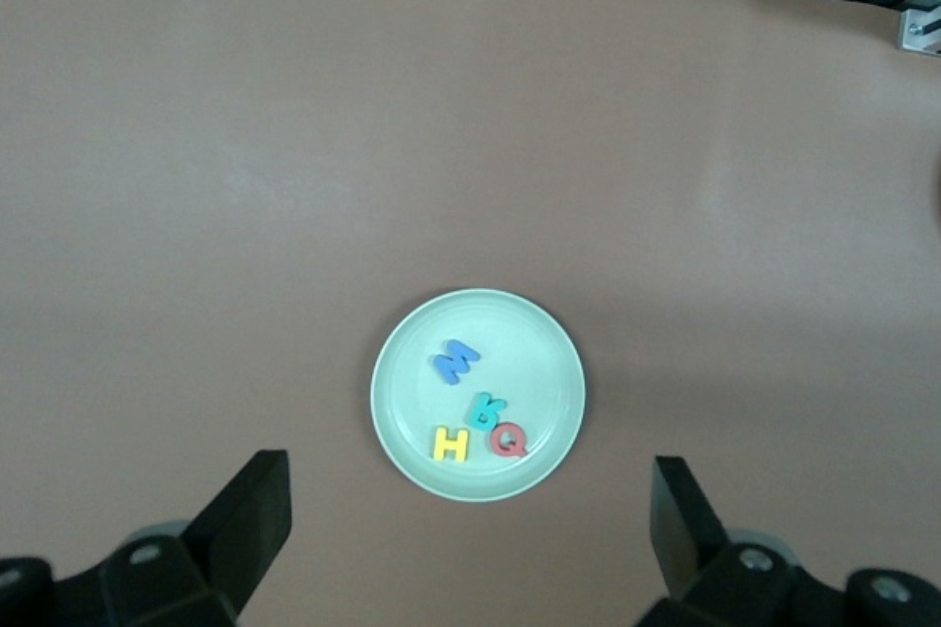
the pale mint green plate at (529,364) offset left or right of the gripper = Right by 3 cm
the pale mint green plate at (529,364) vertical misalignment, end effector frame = Down by 8 cm
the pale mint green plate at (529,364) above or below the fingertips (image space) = Above
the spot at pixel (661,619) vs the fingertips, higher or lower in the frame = Lower
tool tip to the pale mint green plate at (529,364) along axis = 43 cm
